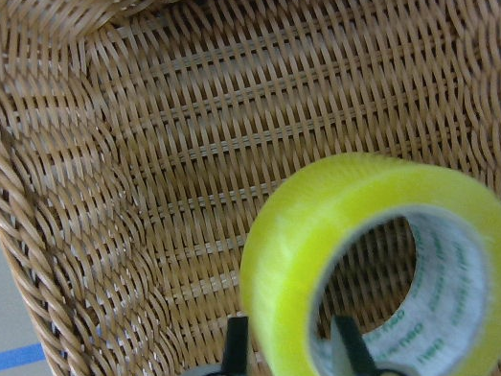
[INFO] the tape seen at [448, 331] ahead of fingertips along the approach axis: 40 mm
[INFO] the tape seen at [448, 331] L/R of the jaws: right
